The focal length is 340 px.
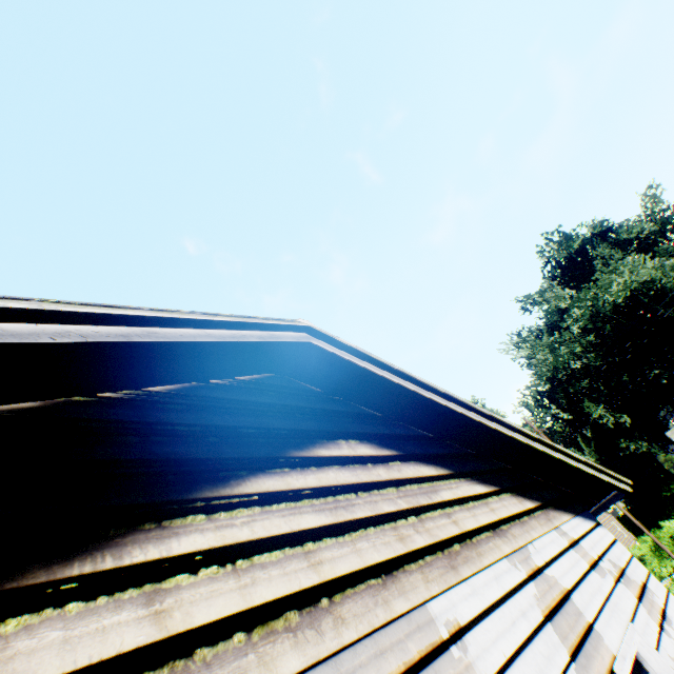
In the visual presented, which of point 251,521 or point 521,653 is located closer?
point 251,521

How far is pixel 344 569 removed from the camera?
6.68 feet

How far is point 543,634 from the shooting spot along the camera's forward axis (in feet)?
8.38

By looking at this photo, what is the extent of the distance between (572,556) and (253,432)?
3967 millimetres

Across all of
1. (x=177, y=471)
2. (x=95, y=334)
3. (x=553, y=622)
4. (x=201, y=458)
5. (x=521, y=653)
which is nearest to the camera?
(x=95, y=334)

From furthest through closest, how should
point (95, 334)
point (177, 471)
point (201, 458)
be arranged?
1. point (201, 458)
2. point (177, 471)
3. point (95, 334)

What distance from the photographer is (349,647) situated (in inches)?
66.6

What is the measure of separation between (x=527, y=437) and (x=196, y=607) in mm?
4645

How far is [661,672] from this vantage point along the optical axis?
3141mm

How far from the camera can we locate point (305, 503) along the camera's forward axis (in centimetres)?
227

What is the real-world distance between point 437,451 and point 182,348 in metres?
3.20

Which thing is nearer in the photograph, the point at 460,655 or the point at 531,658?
the point at 460,655

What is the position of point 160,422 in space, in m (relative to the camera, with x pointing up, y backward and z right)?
(-0.54, -2.14, -1.12)

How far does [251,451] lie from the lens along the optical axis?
2.37 metres

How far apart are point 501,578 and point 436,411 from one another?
1.74 m

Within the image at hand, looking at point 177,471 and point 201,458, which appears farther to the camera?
point 201,458

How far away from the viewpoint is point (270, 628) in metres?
1.56

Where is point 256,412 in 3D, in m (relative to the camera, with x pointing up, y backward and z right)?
(-0.61, -2.74, -0.66)

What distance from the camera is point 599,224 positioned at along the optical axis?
185 ft

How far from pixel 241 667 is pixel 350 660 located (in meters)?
0.57

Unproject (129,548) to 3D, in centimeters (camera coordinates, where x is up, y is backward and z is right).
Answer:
(-94, -150, -93)

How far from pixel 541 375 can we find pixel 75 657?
62.4 meters

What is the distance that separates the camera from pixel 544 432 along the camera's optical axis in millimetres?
73188
